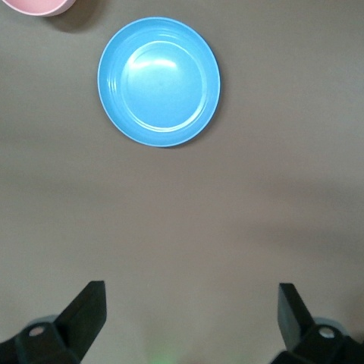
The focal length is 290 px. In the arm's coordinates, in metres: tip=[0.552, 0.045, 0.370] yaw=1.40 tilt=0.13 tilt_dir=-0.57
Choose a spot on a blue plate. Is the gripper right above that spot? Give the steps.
Blue plate: at (159, 81)
Spot straight below the gripper: (216, 168)
Gap right in the image ≈ -0.095 m
Gap up in the image ≈ 0.148 m
Image right, in the arm's axes = (cos(yaw), sin(yaw)) = (cos(1.40), sin(1.40)) = (0.170, 0.985)
Image up, in the arm's axes = (-sin(yaw), cos(yaw)) = (-0.985, 0.170)
Move = gap right × image right + gap up × image up = -0.095 × (0.170, 0.985) + 0.148 × (-0.985, 0.170) = (-0.162, -0.068) m
Target = tip + move = (0.552, 0.045) + (-0.162, -0.068) = (0.390, -0.023) m
Length of the move = √((-0.162)² + (-0.068)²) = 0.176 m
Lined up (within 0.02 m)? 0.176 ≥ 0.02, so no
